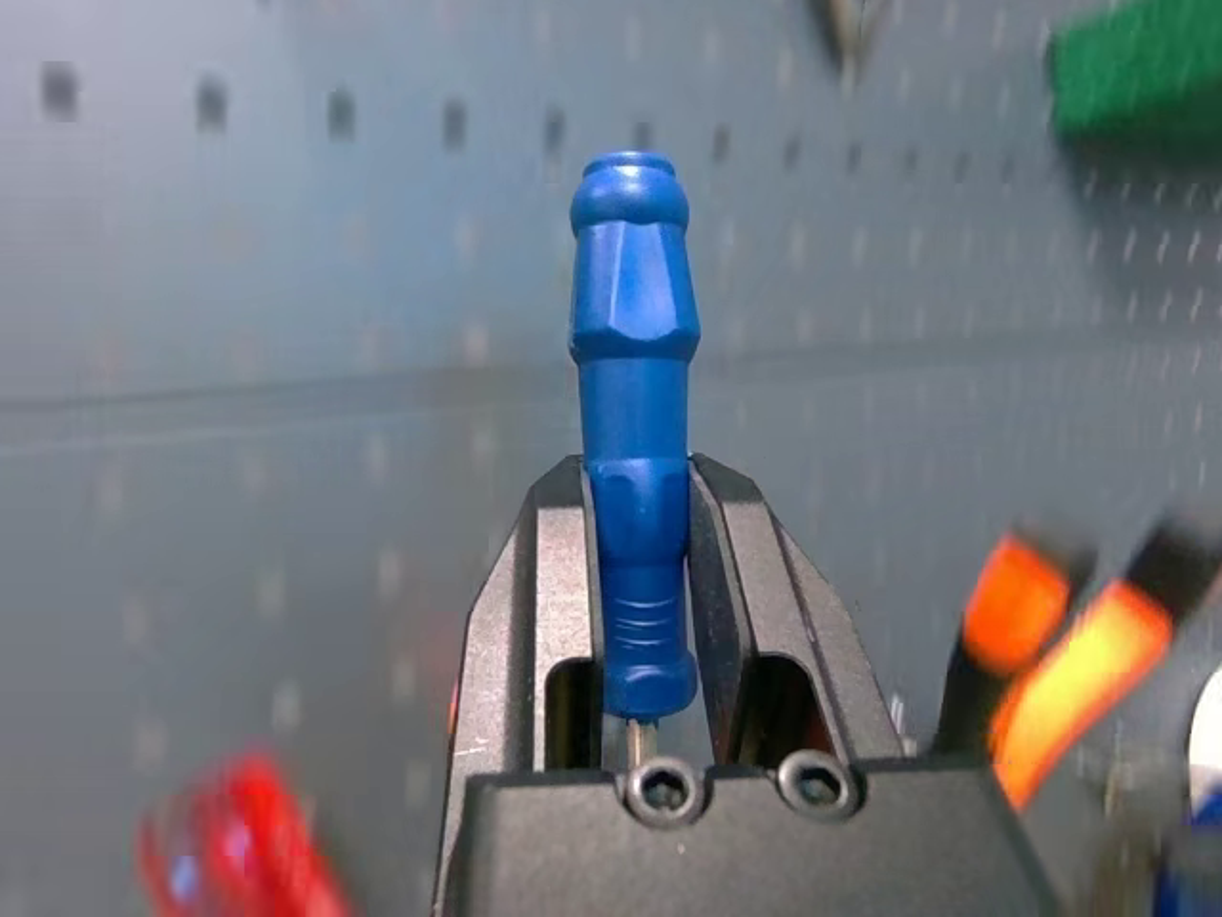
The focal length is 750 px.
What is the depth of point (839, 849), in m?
0.082
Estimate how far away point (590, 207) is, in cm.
17.3
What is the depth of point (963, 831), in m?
0.085
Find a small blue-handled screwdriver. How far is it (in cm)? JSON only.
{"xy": [634, 329], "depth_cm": 16.9}
